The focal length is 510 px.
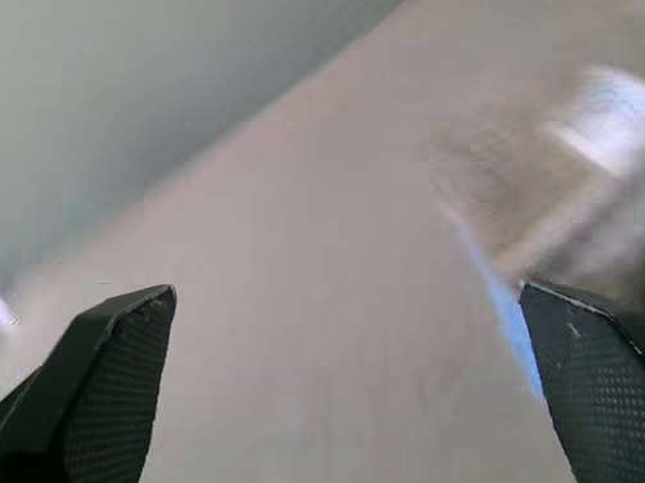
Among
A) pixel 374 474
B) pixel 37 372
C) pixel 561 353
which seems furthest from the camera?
pixel 374 474

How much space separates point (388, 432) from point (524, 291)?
0.164m

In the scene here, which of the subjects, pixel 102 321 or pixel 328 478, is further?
pixel 328 478

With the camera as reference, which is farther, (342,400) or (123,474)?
(342,400)

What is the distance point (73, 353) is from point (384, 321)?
9.77 inches

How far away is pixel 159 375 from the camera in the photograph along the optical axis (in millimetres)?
95

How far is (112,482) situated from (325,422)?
21.4 centimetres

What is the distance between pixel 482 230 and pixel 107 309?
0.268m

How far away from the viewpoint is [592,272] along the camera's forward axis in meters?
0.188

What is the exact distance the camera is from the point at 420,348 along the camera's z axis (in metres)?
0.272

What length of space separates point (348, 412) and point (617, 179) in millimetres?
169

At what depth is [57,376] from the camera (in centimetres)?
6.2

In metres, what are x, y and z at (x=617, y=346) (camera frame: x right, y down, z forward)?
(0.043, 0.015, 0.074)

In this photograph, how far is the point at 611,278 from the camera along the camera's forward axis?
0.186 meters

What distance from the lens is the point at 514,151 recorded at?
345 millimetres

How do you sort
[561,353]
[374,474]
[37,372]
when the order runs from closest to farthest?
[37,372] < [561,353] < [374,474]

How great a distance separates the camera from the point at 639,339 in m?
0.072

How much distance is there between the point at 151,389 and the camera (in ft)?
0.289

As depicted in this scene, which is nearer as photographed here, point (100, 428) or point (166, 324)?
point (100, 428)

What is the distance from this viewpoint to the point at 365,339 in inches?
11.81

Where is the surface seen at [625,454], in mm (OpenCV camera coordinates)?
(44, 31, 72)

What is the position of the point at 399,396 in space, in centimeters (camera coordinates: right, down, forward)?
(4.0, 8.0, 25.6)
